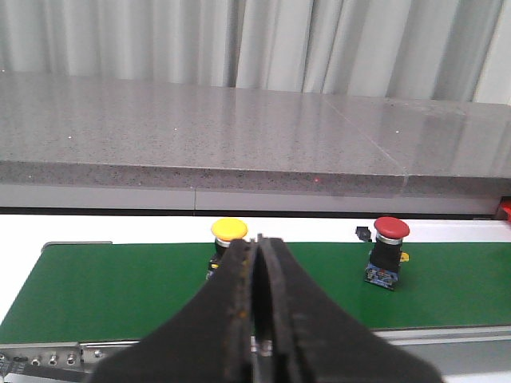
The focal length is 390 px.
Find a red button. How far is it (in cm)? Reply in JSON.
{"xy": [391, 227], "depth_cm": 43.5}
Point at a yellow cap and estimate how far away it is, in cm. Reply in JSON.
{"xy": [227, 229], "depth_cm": 43.7}
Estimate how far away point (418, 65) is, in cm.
128.2
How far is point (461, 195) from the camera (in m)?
0.732
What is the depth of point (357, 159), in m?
0.751
